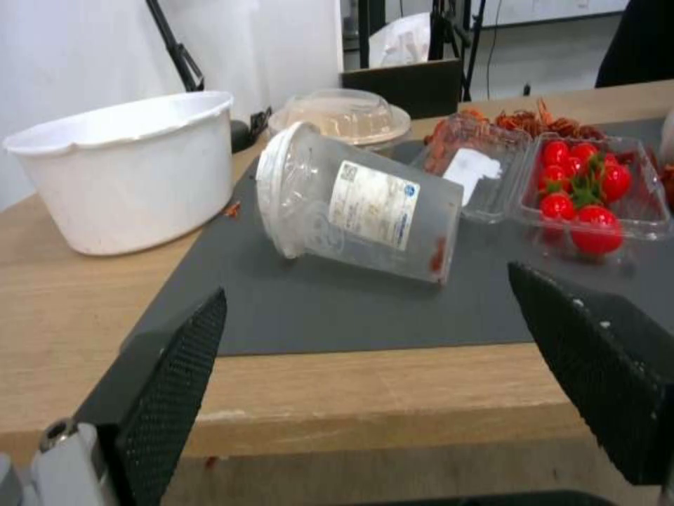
So how far away from us is the surface at x=48, y=22 in this picture in centimetres? Reply in plain English.

The scene depth at the surface at x=48, y=22 is 71.9 centimetres.

For this image, determine the depth of the white bowl @ x=123, y=168. Give it in centimetres. Reply in plain English.

The white bowl @ x=123, y=168 is at a depth of 31.3 centimetres.

please estimate depth for the surface at x=135, y=139
Give it in centimetres. Reply in plain English.

The surface at x=135, y=139 appears at a camera distance of 30.4 centimetres.

